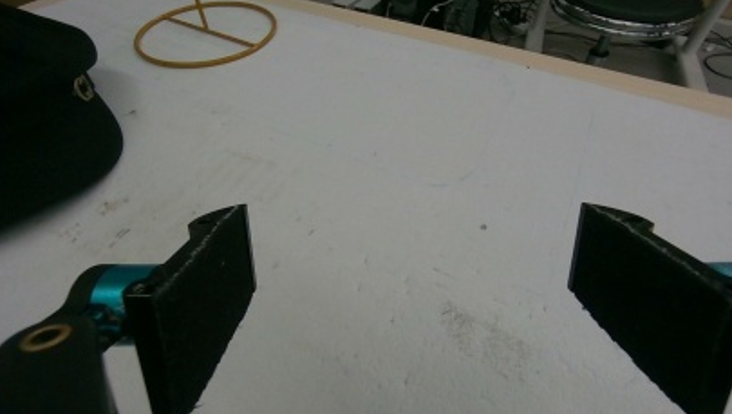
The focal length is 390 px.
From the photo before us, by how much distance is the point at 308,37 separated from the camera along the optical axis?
0.44 m

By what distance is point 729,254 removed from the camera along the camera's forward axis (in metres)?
0.24

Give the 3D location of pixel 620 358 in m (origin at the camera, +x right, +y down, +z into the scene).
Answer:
(0.132, 0.079, 0.202)

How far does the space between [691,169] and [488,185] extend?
0.16 m

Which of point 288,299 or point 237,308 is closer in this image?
point 237,308

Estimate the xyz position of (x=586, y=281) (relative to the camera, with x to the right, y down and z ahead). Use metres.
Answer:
(0.054, 0.018, 0.095)

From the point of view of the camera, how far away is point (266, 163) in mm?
306

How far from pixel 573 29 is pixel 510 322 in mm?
2035

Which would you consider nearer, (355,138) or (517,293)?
(517,293)

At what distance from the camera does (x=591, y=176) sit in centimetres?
29.0

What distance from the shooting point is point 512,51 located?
0.41 metres

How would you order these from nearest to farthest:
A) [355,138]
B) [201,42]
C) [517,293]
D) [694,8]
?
[517,293], [355,138], [201,42], [694,8]

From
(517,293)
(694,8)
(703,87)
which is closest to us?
(517,293)

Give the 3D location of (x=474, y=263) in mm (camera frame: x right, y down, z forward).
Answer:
(67, 35, 242)

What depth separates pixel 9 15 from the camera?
28.1cm

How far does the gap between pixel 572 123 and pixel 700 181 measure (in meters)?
0.10

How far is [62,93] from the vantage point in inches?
10.85

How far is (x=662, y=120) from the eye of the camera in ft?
1.09

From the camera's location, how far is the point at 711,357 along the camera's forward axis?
6.3 centimetres

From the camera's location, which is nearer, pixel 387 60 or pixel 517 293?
pixel 517 293

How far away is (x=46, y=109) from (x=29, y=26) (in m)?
0.07

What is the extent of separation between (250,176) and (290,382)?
0.515 feet

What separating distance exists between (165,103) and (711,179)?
17.86 inches
